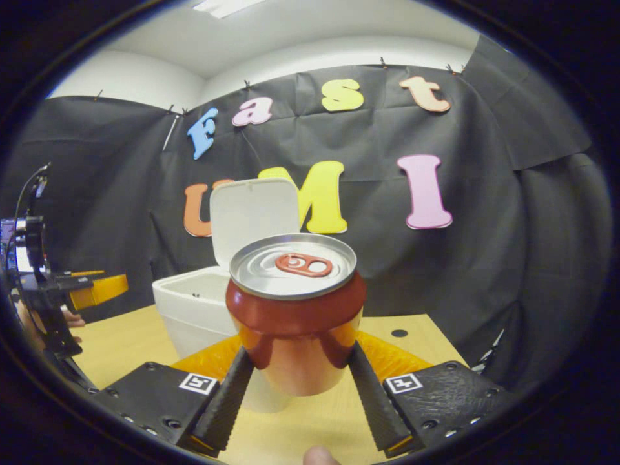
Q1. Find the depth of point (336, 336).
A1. around 7.6 cm

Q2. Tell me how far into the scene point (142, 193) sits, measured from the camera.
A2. around 89.1 cm

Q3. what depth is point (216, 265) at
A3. around 84.2 cm

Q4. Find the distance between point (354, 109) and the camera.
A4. around 69.9 cm

